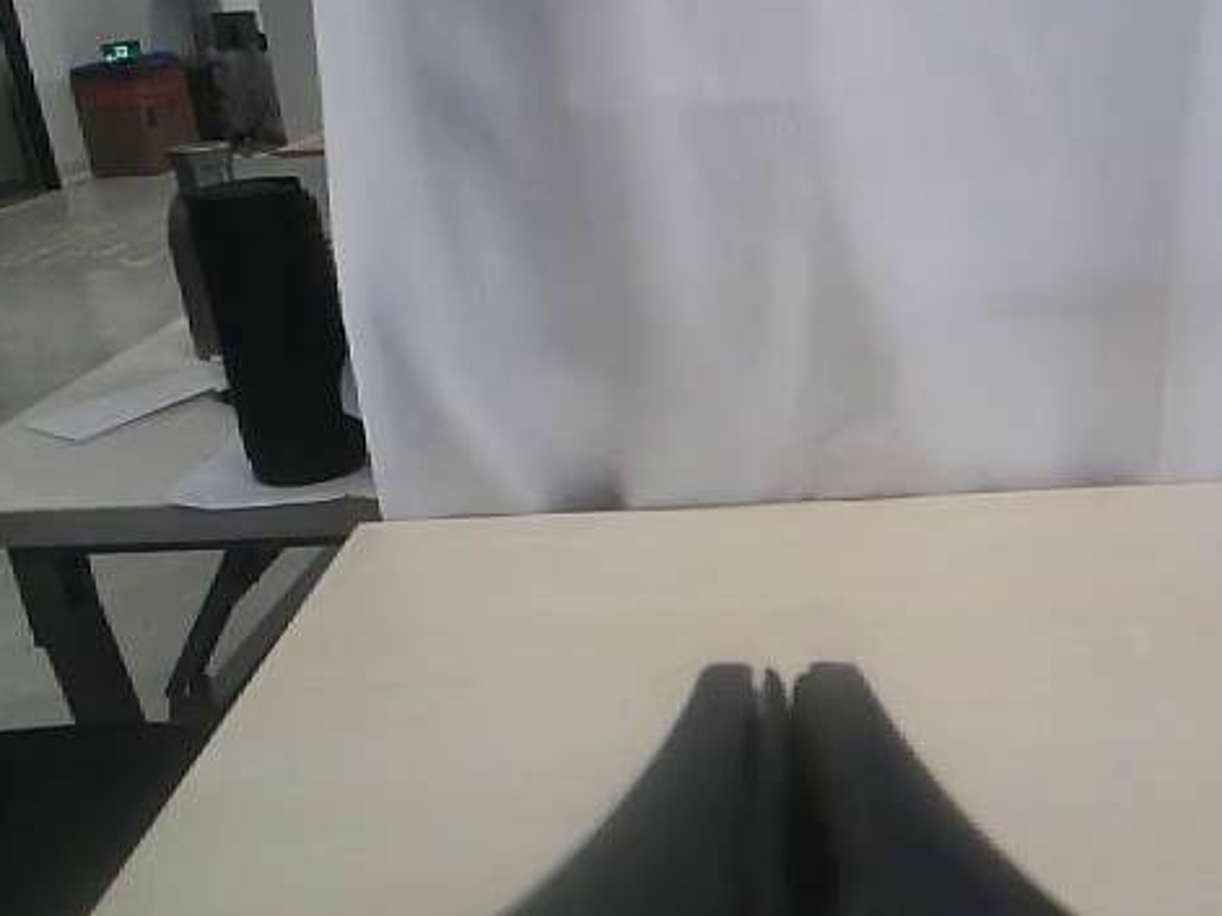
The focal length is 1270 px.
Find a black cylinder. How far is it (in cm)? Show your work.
Location: (263, 247)
Opposite edges: (247, 183), (318, 480)
Apparent size = sqrt((318 - 247)**2 + (480 - 183)**2) = 305 px
True size ~ 17.6 cm
Distance from the camera = focal length * true size / apparent size = 1270 * 17.6 / 305 = 73.3 cm
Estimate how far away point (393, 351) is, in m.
0.65
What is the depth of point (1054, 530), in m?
0.64
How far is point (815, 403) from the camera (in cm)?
66.5
